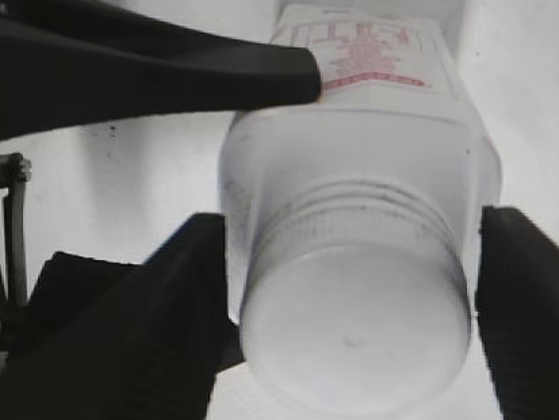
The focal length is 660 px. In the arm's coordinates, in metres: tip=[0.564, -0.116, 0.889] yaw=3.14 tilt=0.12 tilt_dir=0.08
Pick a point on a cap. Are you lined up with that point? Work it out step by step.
Cap: pixel (355, 328)
Spot straight below the gripper: (354, 260)
Offset right in the image ≈ 0.002 m
Offset up in the image ≈ -0.001 m
Image right, in the arm's axes = (cos(yaw), sin(yaw)) = (cos(3.14), sin(3.14)) = (-1.000, 0.002)
Image up, in the arm's axes = (-sin(yaw), cos(yaw)) = (-0.002, -1.000)
Move = offset right × image right + offset up × image up = 0.002 × (-1.000, 0.002) + (-0.001) × (-0.002, -1.000) = (-0.002, 0.001) m
Goal = tip + move = (0.564, -0.116) + (-0.002, 0.001) = (0.562, -0.115) m
Distance to move = √((-0.002)² + 0.001²) = 0.002 m
Lined up (within 0.02 m)? 0.002 < 0.02, so yes
